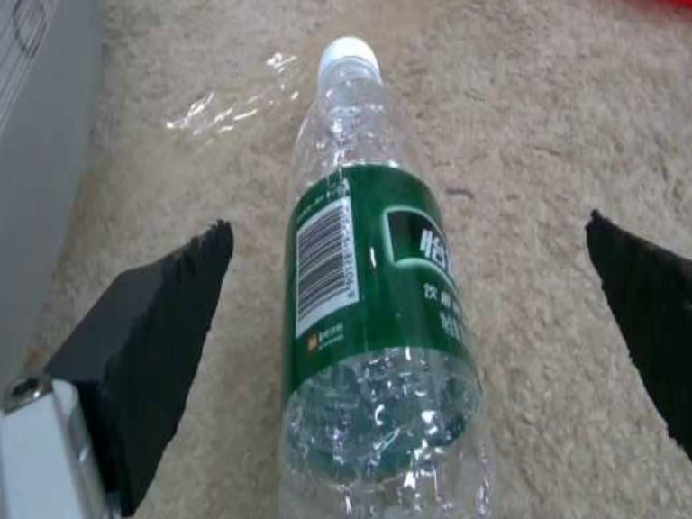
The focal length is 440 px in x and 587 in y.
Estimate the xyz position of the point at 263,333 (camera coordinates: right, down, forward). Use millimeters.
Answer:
(-34, 23, 188)

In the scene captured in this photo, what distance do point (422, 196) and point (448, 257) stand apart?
0.02m

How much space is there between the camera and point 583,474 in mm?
160

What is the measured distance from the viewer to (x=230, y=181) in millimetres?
226

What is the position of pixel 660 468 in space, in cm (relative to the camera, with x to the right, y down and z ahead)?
(12.0, 6.0, 16.0)

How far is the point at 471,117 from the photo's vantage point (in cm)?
24.7

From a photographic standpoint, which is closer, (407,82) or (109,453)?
(109,453)

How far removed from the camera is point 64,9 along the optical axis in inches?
6.64

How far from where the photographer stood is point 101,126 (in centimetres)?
24.4

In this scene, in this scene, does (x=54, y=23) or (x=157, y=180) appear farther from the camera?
(x=157, y=180)

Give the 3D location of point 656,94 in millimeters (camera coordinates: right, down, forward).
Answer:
(196, -78, 259)

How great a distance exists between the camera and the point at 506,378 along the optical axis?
177mm

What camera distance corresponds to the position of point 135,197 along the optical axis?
0.22m

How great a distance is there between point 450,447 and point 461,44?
0.736ft

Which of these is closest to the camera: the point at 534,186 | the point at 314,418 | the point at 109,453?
the point at 109,453

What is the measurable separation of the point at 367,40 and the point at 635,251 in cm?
21.1

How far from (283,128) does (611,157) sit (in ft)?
0.60

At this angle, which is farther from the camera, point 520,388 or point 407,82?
point 407,82

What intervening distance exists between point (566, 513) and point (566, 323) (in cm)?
6.0

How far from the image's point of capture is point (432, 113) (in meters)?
0.25

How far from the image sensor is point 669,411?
3.70 inches

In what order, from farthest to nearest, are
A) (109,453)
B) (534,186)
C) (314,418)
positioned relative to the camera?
(534,186)
(314,418)
(109,453)

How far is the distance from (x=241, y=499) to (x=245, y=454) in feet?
0.04
